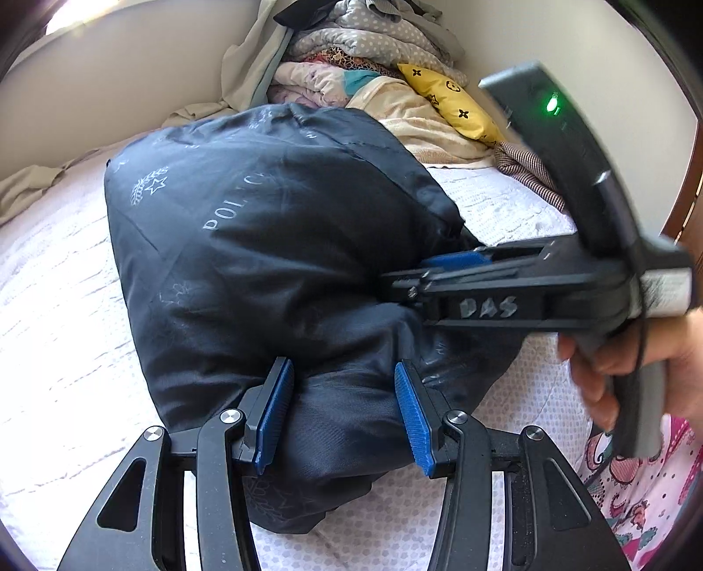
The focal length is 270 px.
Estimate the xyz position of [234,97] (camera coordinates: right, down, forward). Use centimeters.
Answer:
(-32.4, -61.2, 60.6)

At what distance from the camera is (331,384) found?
0.350 ft

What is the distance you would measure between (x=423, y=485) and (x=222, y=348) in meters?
0.126

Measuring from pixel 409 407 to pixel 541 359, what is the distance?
199mm

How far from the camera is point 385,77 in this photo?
501mm

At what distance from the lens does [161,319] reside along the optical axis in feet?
0.327

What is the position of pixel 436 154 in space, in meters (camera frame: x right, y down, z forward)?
(0.192, -0.290, 0.466)

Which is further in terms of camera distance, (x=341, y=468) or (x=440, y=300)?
(x=440, y=300)

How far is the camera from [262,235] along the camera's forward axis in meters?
0.112

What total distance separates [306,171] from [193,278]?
0.075 meters

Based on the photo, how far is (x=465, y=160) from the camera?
1.678ft

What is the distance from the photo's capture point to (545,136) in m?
0.061

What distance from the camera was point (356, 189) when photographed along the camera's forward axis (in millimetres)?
132

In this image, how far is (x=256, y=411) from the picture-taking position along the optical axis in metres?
0.077

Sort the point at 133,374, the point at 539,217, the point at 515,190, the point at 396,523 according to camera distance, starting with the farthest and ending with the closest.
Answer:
the point at 515,190
the point at 539,217
the point at 133,374
the point at 396,523

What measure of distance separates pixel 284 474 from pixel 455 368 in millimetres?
87

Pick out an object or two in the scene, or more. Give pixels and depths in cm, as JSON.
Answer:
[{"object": "yellow patterned pillow", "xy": [457, 101], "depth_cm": 49.6}, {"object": "large dark navy padded jacket", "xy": [263, 245], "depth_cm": 11.3}]

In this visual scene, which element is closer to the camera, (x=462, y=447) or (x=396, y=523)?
(x=462, y=447)
